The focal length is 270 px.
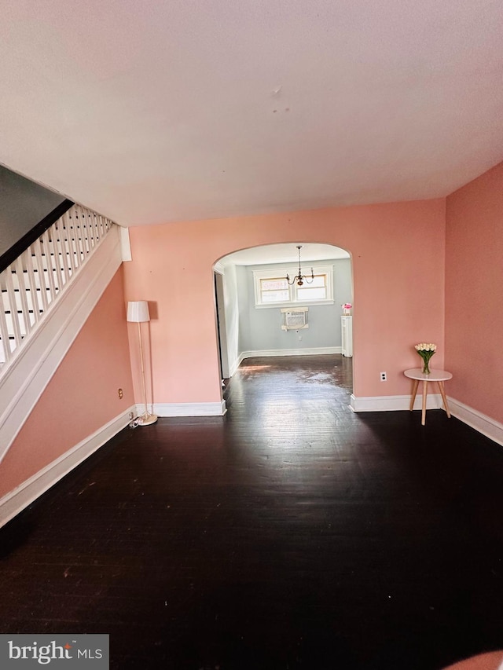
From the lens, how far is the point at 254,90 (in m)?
1.30

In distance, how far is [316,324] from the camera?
676 cm

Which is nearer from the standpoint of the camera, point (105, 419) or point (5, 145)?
point (5, 145)

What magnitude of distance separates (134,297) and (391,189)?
3.07 metres

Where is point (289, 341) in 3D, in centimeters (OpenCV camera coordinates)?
(97, 16, 687)

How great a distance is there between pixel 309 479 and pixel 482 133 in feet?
8.79

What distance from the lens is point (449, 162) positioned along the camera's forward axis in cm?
211

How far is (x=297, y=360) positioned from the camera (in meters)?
6.23

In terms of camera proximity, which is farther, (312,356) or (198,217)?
(312,356)

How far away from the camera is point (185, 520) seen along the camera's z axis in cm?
178

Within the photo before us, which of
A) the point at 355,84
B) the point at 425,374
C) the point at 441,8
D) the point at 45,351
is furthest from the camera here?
the point at 425,374

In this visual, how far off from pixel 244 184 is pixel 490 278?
2327 mm

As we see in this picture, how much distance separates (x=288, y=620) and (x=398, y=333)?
283cm

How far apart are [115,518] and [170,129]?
2498 millimetres

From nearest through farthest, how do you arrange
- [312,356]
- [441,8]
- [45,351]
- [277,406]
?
1. [441,8]
2. [45,351]
3. [277,406]
4. [312,356]

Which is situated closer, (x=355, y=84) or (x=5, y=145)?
(x=355, y=84)

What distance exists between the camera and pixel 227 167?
2.02m

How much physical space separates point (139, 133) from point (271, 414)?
2981 millimetres

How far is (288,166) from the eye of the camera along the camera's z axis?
204 cm

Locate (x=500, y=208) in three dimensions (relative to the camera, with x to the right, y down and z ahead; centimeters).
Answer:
(207, -105, 224)

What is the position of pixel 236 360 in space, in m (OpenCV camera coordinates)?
(-0.35, 0.59, 6.09)

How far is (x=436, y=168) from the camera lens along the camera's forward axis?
2.21 metres

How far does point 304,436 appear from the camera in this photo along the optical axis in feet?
9.09
